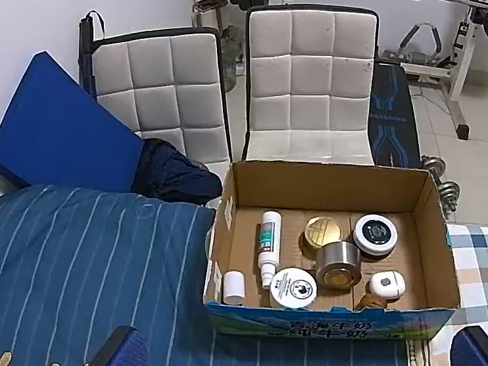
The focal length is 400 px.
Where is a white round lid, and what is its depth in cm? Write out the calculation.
Location: (292, 287)
Edges: (270, 283), (317, 293)
Size in pixels = sqrt((317 - 270)**2 + (293 - 283)**2) = 48 px
Physical size ~ 7.0 cm
Depth = focal length * physical size / size in pixels = 400 * 7.0 / 48 = 58.3 cm
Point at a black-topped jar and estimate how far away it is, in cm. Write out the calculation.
Location: (374, 233)
Edges: (371, 214), (379, 258)
Size in pixels = sqrt((379 - 371)**2 + (258 - 214)**2) = 45 px
Physical size ~ 7.7 cm
Depth = focal length * physical size / size in pixels = 400 * 7.7 / 45 = 68.4 cm
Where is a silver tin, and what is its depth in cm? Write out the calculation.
Location: (337, 268)
Edges: (316, 265), (360, 265)
Size in pixels = 360 - 316 = 44 px
Physical size ~ 6.6 cm
Depth = focal length * physical size / size in pixels = 400 * 6.6 / 44 = 60.0 cm
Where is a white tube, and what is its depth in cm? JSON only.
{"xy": [269, 244], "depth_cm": 64.5}
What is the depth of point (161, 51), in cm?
100.4
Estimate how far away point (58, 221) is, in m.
0.653
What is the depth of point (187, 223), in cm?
70.3
